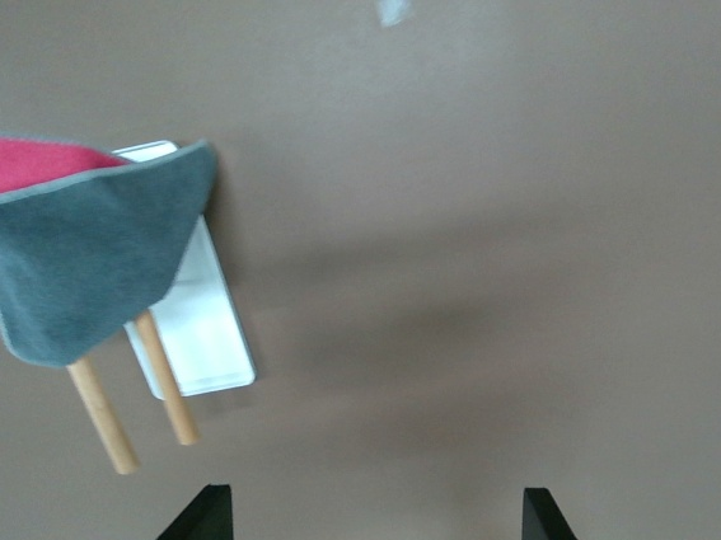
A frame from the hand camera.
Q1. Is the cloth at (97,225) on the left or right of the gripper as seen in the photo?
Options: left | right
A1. left

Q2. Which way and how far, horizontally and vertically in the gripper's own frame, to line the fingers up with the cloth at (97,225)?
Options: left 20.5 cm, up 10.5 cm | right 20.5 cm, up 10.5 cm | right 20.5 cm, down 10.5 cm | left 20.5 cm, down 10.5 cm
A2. left 20.5 cm, up 10.5 cm

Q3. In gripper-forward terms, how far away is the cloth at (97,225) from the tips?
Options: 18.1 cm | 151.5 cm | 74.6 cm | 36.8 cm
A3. 18.1 cm

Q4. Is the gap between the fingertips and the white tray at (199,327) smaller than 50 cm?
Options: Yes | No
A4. Yes

